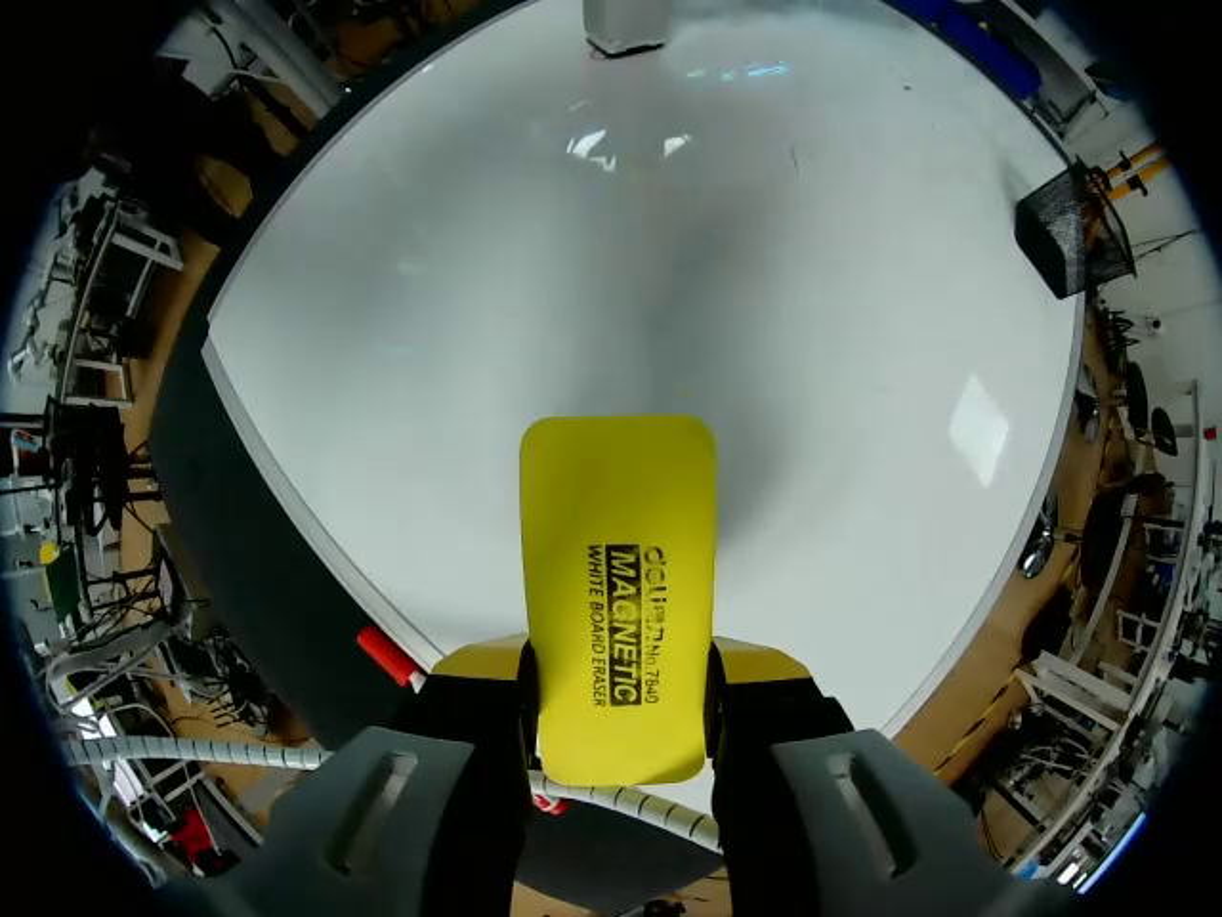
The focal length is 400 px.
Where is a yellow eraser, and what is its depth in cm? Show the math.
Position in the image: (617, 488)
Edge pixels: (527, 600), (711, 600)
Apparent size = 711 - 527 = 184 px
Real size ≈ 4.3 cm
Depth = focal length * real size / apparent size = 400 * 4.3 / 184 = 9.3 cm
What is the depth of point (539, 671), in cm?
8.8
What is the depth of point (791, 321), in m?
0.167
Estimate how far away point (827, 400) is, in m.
0.167
